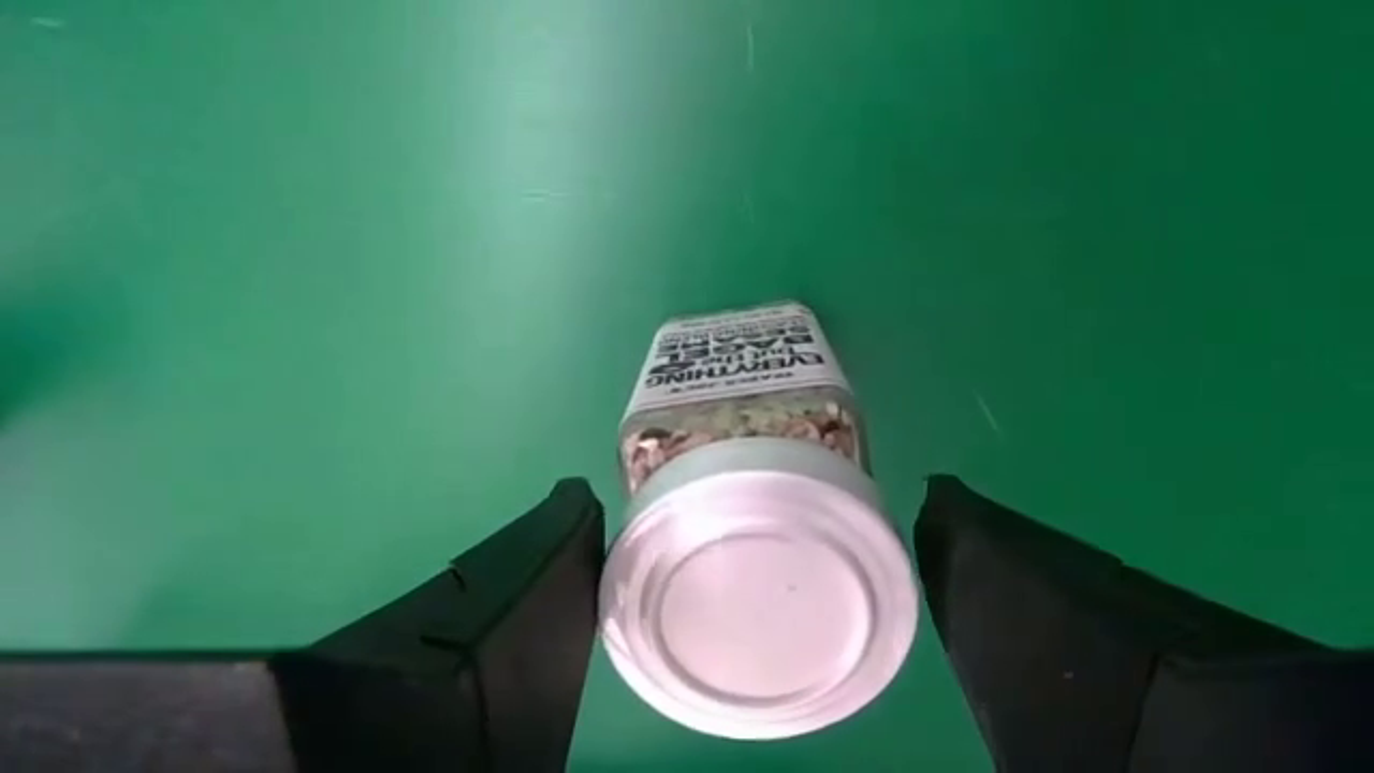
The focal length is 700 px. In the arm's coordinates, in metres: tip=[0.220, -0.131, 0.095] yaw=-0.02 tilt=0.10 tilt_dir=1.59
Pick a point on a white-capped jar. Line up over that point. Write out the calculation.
White-capped jar: pixel (750, 535)
Spot straight below the gripper: (758, 514)
Gap right in the image ≈ -0.003 m
Gap up in the image ≈ 0.005 m (as if seen from straight overhead; perspective puts the point's pixel below the landing spot)
Image right, in the arm's axes = (cos(yaw), sin(yaw)) = (cos(-0.02), sin(-0.02)) = (1.000, -0.020)
Image up, in the arm's axes = (-sin(yaw), cos(yaw)) = (0.020, 1.000)
Move = gap right × image right + gap up × image up = -0.003 × (1.000, -0.020) + 0.005 × (0.020, 1.000) = (-0.003, 0.005) m
New position = tip + move = (0.220, -0.131) + (-0.003, 0.005) = (0.217, -0.126) m
Distance to move = √((-0.003)² + 0.005²) = 0.006 m
Lined up already (within 0.02 m)? 0.006 < 0.02, so yes
